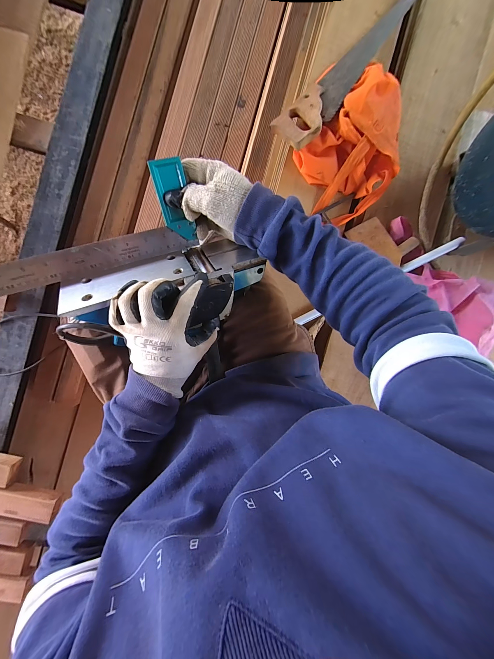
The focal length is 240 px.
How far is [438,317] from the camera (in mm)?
263

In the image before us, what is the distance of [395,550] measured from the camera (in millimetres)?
152

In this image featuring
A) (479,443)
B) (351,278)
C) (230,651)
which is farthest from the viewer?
(351,278)

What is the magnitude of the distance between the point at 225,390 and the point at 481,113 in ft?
3.311

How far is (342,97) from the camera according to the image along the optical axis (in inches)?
21.29

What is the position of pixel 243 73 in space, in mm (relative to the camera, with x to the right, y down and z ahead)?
(-17, -913, 856)

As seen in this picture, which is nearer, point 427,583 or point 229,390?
point 427,583

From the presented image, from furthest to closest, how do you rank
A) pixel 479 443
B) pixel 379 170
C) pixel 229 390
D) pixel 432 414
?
1. pixel 379 170
2. pixel 229 390
3. pixel 432 414
4. pixel 479 443

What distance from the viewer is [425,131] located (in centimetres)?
62.5

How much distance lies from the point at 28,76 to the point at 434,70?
2.337m

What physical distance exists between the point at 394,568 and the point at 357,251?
284mm

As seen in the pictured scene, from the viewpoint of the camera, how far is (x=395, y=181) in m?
0.607

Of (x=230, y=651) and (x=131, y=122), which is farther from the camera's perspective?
(x=131, y=122)

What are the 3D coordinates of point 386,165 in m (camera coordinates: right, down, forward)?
(0.324, -0.385, 0.575)

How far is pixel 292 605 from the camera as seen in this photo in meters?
0.133

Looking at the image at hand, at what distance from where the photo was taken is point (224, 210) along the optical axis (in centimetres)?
29.7

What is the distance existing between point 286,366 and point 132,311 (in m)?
0.253

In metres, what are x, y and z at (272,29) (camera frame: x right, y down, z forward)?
(0.088, -1.083, 0.870)

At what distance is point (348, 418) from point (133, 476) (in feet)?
0.844

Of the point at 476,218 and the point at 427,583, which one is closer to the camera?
the point at 427,583

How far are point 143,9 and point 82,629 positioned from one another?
1516 mm

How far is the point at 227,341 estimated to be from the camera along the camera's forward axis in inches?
15.77

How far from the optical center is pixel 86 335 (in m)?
0.357
